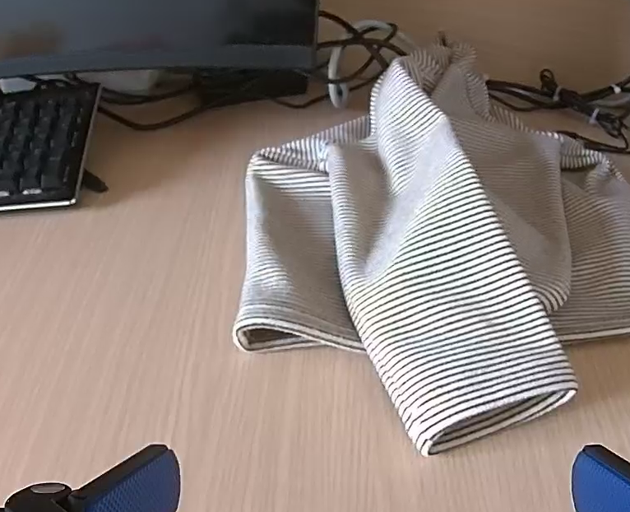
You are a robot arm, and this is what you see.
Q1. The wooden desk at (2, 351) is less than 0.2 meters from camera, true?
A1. no

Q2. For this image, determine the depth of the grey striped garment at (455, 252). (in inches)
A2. 13.6 inches

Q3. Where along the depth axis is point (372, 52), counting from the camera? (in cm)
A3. 56.0 centimeters

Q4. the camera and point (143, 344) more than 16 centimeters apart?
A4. yes

